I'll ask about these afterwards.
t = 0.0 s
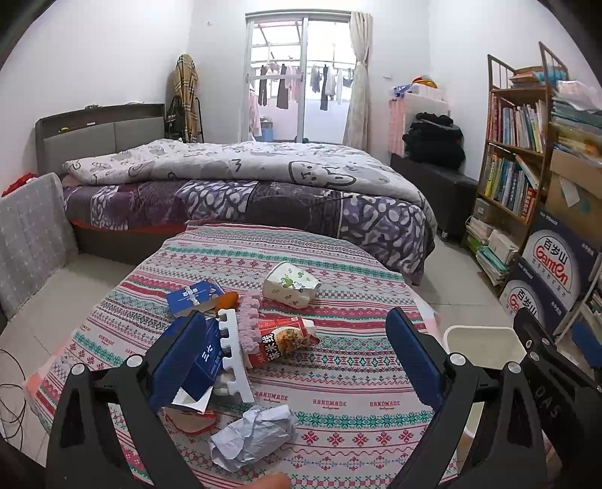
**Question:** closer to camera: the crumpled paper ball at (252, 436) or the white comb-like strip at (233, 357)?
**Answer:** The crumpled paper ball.

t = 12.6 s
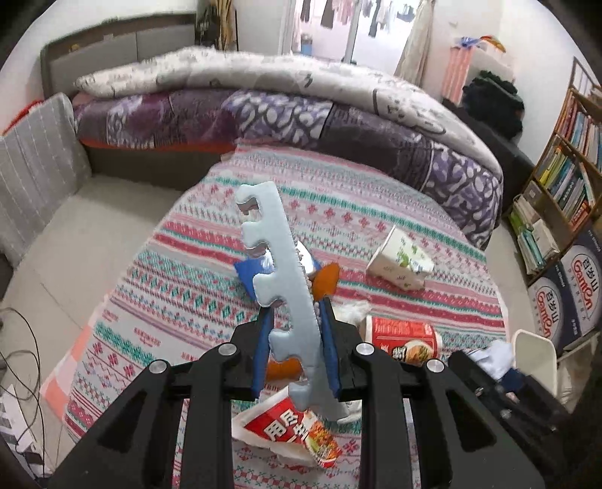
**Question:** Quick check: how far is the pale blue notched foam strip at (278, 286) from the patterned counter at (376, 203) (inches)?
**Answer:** Approx. 13.5 inches.

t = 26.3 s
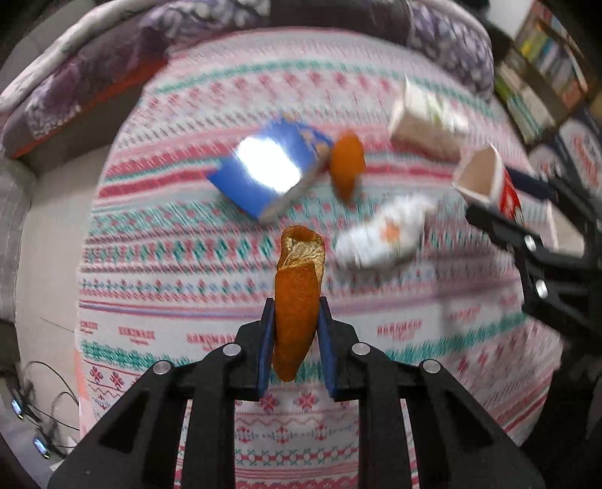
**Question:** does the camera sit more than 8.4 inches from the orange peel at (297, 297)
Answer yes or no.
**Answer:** No.

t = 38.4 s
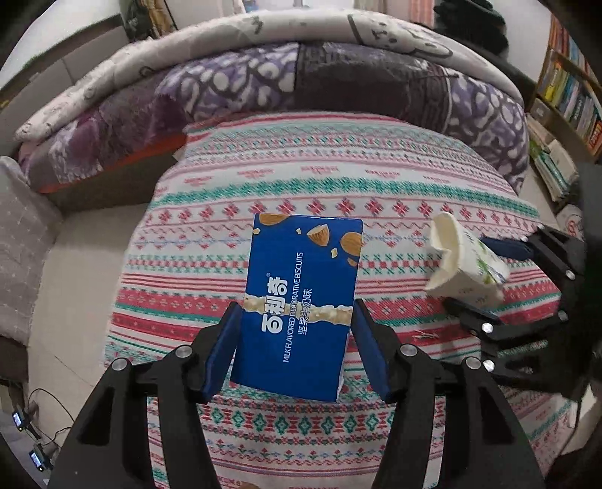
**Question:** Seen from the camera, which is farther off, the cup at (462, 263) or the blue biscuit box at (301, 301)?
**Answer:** The cup.

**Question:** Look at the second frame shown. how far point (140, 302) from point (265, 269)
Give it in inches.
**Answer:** Approx. 6.6 inches.

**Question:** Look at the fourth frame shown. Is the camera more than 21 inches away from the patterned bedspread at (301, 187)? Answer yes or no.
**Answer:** No.

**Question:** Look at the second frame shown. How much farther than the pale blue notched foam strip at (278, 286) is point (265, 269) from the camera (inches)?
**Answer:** Approx. 6.5 inches.

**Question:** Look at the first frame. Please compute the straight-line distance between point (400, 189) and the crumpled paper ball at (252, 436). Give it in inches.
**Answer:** Approx. 28.5 inches.

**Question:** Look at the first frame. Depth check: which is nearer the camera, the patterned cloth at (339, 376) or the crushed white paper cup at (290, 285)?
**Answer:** The patterned cloth.

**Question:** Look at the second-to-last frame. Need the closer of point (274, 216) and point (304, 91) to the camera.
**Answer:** Point (274, 216).

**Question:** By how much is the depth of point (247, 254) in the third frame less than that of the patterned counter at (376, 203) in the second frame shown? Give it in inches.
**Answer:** 8.9 inches.

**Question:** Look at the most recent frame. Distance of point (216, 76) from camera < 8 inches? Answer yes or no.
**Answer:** No.

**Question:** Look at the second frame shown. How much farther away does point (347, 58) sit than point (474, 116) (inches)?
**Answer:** Approx. 26.5 inches.

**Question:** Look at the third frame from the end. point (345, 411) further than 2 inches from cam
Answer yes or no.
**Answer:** Yes.

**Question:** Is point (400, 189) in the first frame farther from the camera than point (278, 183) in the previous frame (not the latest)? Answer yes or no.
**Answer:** Yes.

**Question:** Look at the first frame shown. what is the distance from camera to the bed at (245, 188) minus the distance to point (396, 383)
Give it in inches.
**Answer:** Approx. 17.1 inches.

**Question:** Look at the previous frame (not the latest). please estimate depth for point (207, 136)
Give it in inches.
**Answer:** Approx. 7.7 inches.

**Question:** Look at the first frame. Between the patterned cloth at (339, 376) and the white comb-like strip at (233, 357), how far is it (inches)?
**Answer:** Approx. 5.4 inches.

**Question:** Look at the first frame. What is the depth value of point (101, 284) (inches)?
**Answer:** Approx. 29.0 inches.

